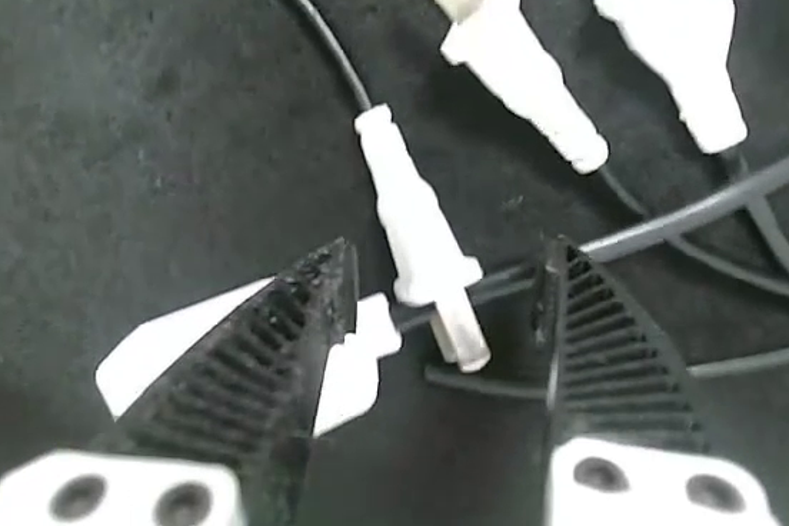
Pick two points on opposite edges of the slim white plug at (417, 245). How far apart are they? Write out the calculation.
Real size ≈ 5.0 cm
Edges: (361, 148), (485, 362)
Size in the image = √((485 - 361)² + (362 - 148)²) = 247 px
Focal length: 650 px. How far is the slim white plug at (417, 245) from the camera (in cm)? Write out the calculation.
Depth = focal length × real size / size in the image = 650 × 5.0 / 247 = 13.2 cm
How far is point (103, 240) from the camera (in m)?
0.14
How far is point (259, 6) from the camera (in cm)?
13.1
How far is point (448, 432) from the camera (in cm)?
14.8
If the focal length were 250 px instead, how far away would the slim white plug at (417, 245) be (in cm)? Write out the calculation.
Depth = focal length × real size / size in the image = 250 × 5.0 / 247 = 5.1 cm
